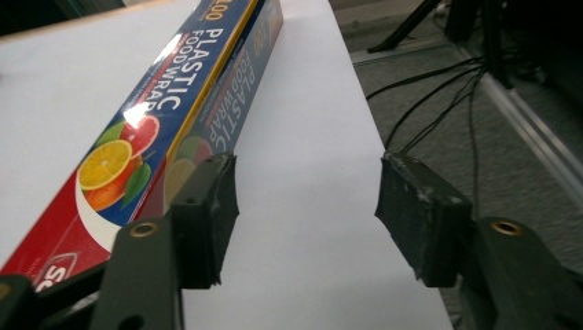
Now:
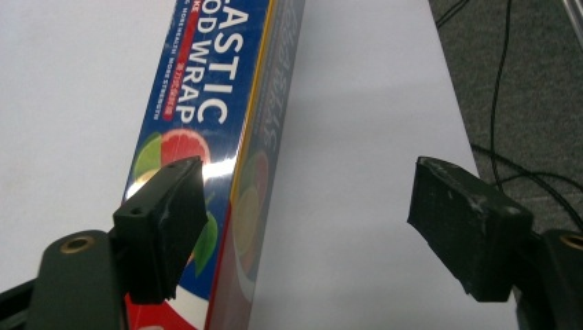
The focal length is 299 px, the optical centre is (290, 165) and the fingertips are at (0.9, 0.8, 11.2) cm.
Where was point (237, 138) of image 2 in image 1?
[183, 117]
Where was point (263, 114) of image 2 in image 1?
[210, 114]
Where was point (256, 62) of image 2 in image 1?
[208, 75]
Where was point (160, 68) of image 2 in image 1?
[140, 83]
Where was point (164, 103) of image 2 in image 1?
[135, 101]
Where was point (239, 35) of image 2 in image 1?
[200, 62]
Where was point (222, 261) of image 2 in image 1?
[147, 200]
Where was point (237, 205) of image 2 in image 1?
[171, 163]
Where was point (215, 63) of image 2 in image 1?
[179, 78]
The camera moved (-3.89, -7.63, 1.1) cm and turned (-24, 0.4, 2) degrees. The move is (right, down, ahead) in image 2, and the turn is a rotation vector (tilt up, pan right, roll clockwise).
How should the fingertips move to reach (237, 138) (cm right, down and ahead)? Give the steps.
Same point in image 1: (183, 117)
Lens distortion: small
With the camera's turn undone = (183, 117) rotated by (24, -0.4, -2) degrees = (157, -25)
Shift in y = -25 - 138 = -163 px
Pixels from centre = -25 - 165 = -190 px
Depth = (focal length · move down - pixels from centre · move ahead) / shift = (299 · (-7.63) - (-190) · 1.1) / (-163) = (-2281.37 - (-209)) / (-163) = -2072.37 / (-163) = 12.7 cm
Right of the camera = (x - centre x) · depth / focal length = (237 - 290) · 12.7 / 299 = -2.3 cm
Down from the camera = (y - centre y) · depth / focal length = (138 - 165) · 12.7 / 299 = -1.1 cm
Offset = (right, down, depth) - fingertips = (-2.3, -1.1, 12.7) - (0.9, 0.8, 11.2) = (-3.2, -1.9, 1.5) cm
If I closed now, would that point be between the fingertips? no
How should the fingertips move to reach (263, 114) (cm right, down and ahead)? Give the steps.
Same point in image 1: (210, 114)
Lens distortion: small
With the camera's turn undone = (210, 114) rotated by (24, -0.4, -2) degrees = (188, -31)
Shift in y = -31 - 114 = -145 px
Pixels from centre = -31 - 165 = -196 px
Depth = (focal length · move down - pixels from centre · move ahead) / shift = (299 · (-7.63) - (-196) · 1.1) / (-145) = (-2281.37 - (-215.6)) / (-145) = -2065.77 / (-145) = 14.2 cm
Right of the camera = (x - centre x) · depth / focal length = (263 - 290) · 14.2 / 299 = -1.3 cm
Down from the camera = (y - centre y) · depth / focal length = (114 - 165) · 14.2 / 299 = -2.4 cm
Offset = (right, down, depth) - fingertips = (-1.3, -2.4, 14.2) - (0.9, 0.8, 11.2) = (-2.2, -3.2, 3.0) cm
If I closed now, would that point be between the fingertips? no
